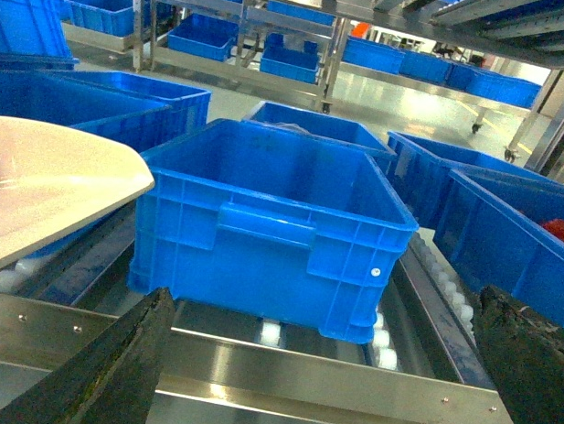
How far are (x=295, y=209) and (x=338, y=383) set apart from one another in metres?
0.19

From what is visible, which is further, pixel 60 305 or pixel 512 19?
pixel 512 19

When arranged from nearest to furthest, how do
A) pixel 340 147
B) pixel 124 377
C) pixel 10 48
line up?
1. pixel 124 377
2. pixel 340 147
3. pixel 10 48

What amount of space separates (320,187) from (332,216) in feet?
1.37

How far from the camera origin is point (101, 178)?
30.9 centimetres

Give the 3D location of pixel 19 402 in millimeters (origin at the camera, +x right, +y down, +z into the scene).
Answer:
(-45, 32, 62)

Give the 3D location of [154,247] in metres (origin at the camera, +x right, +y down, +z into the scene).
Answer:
(-0.141, 0.039, 0.405)

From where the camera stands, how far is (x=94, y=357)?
71 mm

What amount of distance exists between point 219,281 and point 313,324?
12.2 centimetres

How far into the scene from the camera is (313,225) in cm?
37.2

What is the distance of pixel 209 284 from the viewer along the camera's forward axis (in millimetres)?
421

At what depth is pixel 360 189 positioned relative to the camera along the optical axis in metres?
0.69

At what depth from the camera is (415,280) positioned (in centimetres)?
59.4

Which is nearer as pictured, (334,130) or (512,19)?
(512,19)

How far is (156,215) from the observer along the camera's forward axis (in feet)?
1.28

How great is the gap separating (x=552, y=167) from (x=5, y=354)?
1259mm

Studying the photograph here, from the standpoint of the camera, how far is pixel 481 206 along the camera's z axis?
658mm
